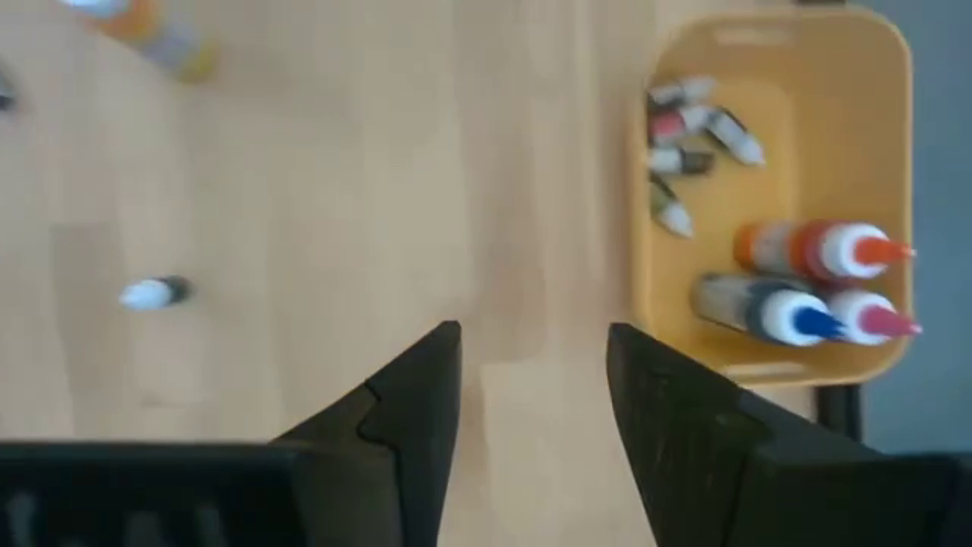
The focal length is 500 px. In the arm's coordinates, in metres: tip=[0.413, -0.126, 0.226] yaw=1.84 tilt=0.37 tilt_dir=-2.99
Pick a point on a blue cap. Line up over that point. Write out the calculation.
Blue cap: at (814, 321)
Spot straight below the gripper: (486, 302)
Offset right in the image ≈ 0.163 m
Offset up in the image ≈ -0.004 m
Image right, in the arm's axes = (cos(yaw), sin(yaw)) = (cos(1.84), sin(1.84)) = (-0.266, 0.964)
Image up, in the arm's axes = (-sin(yaw), cos(yaw)) = (-0.964, -0.266)
Move = offset right · image right + offset up · image up = 0.163 · (-0.266, 0.964) + (-0.004) · (-0.964, -0.266) = (-0.040, 0.158) m
Goal = tip + move = (0.413, -0.126) + (-0.040, 0.158) = (0.373, 0.032) m
Distance to move = √((-0.040)² + 0.158²) = 0.163 m
Already lined up (within 0.02 m)? 0.163 ≥ 0.02, so no
